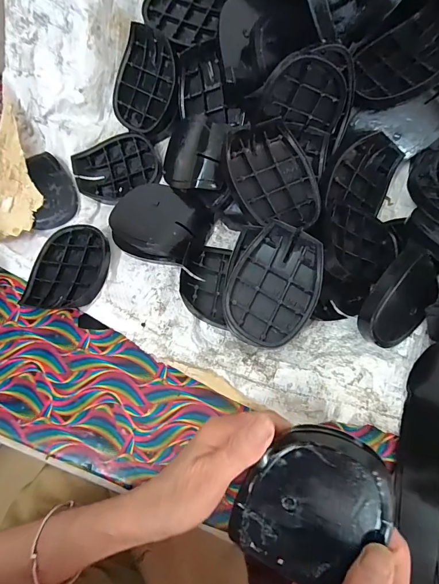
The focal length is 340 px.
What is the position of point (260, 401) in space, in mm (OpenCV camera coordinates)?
(42, 114, 357)

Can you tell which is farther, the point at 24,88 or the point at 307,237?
the point at 24,88

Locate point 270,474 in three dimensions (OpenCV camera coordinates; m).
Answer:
(0.035, 0.125, 0.235)

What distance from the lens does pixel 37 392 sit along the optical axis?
0.379m

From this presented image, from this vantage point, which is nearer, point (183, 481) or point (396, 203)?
point (183, 481)

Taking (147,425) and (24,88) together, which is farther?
(24,88)

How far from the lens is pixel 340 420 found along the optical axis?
34.0cm

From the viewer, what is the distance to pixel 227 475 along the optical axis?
0.228m

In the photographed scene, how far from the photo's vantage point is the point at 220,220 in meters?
0.453

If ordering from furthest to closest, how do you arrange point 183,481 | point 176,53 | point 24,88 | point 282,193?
1. point 24,88
2. point 176,53
3. point 282,193
4. point 183,481

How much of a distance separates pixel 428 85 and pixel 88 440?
543mm

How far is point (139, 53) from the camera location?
46.4 centimetres

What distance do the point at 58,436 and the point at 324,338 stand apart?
30.8 cm

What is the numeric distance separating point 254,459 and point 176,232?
27.2 centimetres

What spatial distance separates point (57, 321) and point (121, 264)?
4.12 inches

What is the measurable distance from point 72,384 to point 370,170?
0.440 m

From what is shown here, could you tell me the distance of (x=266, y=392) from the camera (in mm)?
360

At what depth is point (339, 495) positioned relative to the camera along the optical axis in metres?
0.221

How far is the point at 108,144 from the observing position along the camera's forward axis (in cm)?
49.2

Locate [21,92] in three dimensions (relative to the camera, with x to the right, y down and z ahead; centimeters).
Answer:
(-29.6, -29.8, 51.2)

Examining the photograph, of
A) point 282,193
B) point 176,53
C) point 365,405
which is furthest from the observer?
point 176,53

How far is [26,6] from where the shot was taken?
46.8 cm

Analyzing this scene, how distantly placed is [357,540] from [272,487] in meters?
0.059
